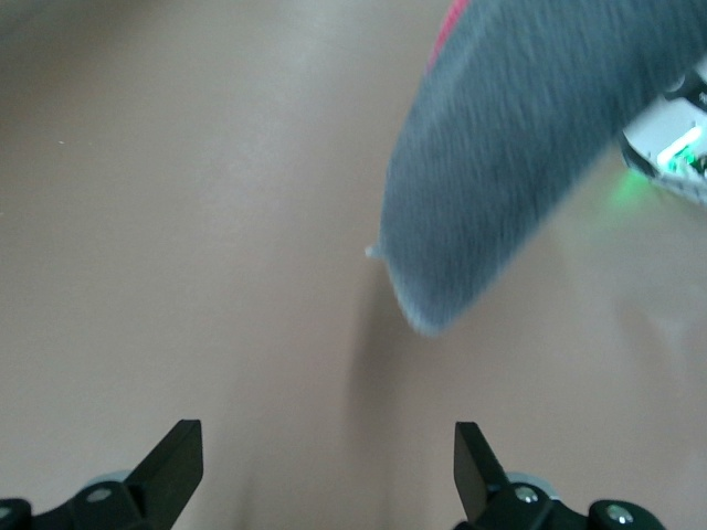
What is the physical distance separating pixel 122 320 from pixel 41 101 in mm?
271

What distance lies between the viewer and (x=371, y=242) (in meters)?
0.47

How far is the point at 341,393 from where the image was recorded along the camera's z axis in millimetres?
367

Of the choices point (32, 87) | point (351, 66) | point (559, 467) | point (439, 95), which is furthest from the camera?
point (351, 66)

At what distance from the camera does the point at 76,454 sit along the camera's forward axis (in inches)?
11.20

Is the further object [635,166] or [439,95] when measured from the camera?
[635,166]

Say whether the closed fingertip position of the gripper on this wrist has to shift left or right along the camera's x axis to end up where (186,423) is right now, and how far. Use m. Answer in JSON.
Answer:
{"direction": "left", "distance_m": 0.048}

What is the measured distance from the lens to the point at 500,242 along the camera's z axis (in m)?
0.18

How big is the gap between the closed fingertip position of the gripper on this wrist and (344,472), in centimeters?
19.3

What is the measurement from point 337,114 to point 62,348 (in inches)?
16.75

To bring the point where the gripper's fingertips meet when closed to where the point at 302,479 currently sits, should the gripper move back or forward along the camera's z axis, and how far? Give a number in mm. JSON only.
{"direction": "forward", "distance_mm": 156}

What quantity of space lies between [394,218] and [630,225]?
0.61m

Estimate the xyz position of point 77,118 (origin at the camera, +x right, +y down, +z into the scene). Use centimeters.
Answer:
(-28.9, -15.6, 43.8)

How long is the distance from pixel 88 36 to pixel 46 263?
32.9 cm

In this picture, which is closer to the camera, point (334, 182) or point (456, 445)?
point (456, 445)

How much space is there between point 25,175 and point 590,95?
17.73 inches

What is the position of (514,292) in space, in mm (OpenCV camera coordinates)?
(184, 26, 501)

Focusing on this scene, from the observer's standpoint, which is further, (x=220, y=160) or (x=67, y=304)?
(x=220, y=160)

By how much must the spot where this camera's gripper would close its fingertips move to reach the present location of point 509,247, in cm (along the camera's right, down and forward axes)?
(7.5, -7.1, 1.6)

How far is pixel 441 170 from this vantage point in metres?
0.18

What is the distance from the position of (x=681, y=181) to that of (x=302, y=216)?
2.302ft

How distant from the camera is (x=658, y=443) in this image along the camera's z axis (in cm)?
44.5

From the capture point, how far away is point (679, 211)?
29.26 inches

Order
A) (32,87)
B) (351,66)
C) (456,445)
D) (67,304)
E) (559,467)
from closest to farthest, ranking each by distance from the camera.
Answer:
1. (456,445)
2. (67,304)
3. (559,467)
4. (32,87)
5. (351,66)

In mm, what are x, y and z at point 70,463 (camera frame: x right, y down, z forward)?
(-190, 128, 281)

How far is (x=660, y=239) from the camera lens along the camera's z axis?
26.47 inches

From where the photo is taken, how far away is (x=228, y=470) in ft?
1.01
